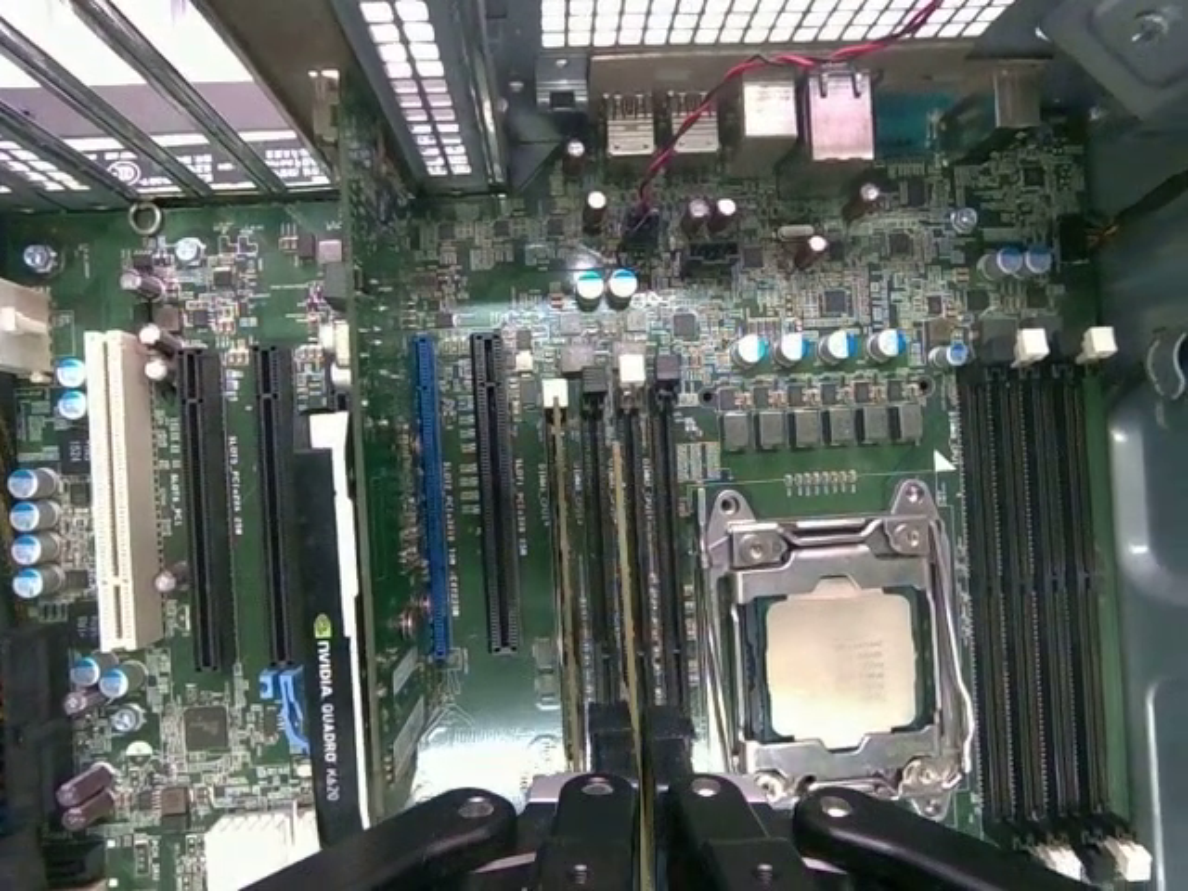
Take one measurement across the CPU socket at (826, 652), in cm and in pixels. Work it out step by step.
Actual span ≈ 7.6 cm
Opposite edges: (707, 658), (956, 647)
Span in the image = sqrt((956 - 707)^2 + (658 - 647)^2) = 249 px
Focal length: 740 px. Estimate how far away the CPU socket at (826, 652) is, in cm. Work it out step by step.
Distance from the camera = focal length * actual span / span in the image = 740 * 7.6 / 249 = 22.6 cm
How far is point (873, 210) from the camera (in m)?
0.22
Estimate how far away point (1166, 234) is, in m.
0.20
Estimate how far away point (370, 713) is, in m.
0.14
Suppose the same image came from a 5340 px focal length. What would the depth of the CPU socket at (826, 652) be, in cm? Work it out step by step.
Distance from the camera = focal length * actual span / span in the image = 5340 * 7.6 / 249 = 163.0 cm
